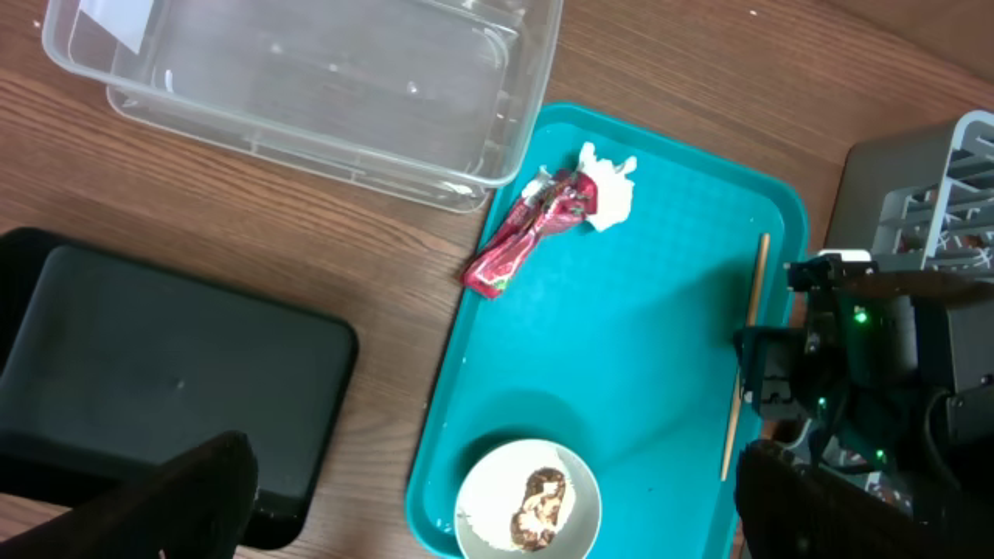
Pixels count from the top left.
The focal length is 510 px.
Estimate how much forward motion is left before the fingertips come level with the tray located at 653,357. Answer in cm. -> 32.5 centimetres
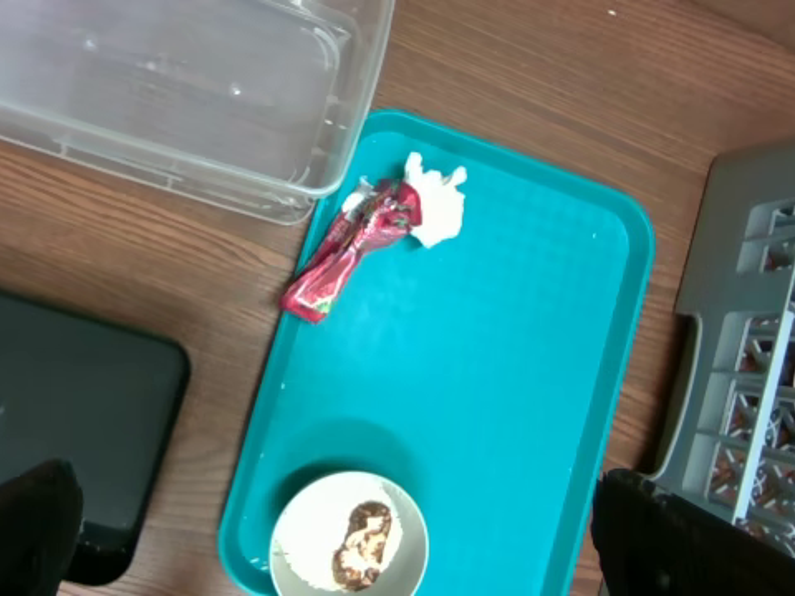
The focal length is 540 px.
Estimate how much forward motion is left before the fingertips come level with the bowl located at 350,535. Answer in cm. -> 22.9 centimetres
